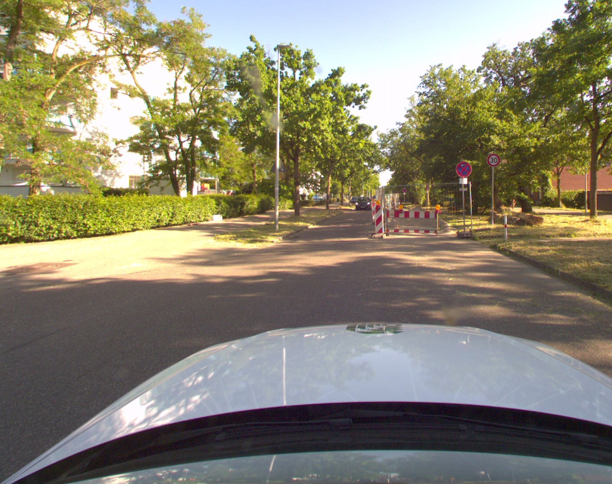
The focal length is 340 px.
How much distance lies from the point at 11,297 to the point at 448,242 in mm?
10384

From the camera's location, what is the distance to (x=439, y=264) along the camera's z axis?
748 centimetres

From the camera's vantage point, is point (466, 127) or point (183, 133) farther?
point (183, 133)

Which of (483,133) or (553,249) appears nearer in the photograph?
(553,249)

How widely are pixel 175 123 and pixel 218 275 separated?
64.1 ft

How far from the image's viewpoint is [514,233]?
11478 mm

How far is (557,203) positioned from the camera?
3300 cm

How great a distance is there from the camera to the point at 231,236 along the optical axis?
14113 mm

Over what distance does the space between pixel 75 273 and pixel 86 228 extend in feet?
19.7

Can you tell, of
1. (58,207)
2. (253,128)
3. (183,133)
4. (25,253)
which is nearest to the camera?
(25,253)

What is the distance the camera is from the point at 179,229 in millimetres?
17509

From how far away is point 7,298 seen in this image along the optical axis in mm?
6975

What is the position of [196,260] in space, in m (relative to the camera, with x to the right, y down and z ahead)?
(-2.84, 0.42, 10.13)

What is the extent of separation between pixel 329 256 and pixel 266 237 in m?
5.05

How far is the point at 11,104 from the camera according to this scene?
1519 centimetres

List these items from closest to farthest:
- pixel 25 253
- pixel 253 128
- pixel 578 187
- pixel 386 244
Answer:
1. pixel 386 244
2. pixel 25 253
3. pixel 253 128
4. pixel 578 187

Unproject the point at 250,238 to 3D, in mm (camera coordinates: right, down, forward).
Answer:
(-1985, -190, 13819)

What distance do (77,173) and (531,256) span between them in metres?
20.5

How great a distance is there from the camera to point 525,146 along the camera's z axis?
17.7 meters

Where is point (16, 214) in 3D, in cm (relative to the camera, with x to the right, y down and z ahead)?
(-906, -102, 1289)

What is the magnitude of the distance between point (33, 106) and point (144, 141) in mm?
10012

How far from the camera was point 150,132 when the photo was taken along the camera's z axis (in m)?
25.2

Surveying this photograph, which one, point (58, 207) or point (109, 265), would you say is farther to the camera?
point (58, 207)
